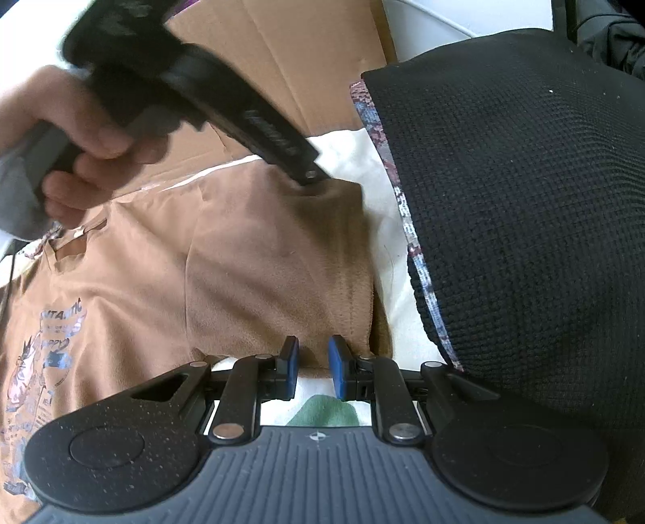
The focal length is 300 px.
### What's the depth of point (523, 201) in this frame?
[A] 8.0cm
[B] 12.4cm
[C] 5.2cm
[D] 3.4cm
[A] 8.0cm

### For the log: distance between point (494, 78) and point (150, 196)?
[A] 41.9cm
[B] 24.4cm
[A] 41.9cm

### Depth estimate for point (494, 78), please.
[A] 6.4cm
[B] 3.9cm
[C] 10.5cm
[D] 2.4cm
[C] 10.5cm

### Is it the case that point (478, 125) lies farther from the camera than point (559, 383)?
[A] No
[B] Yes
[B] Yes

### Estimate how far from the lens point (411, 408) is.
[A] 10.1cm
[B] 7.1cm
[B] 7.1cm

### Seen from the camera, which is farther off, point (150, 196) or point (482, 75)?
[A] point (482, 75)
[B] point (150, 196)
[B] point (150, 196)

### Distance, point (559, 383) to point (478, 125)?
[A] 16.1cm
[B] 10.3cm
[B] 10.3cm

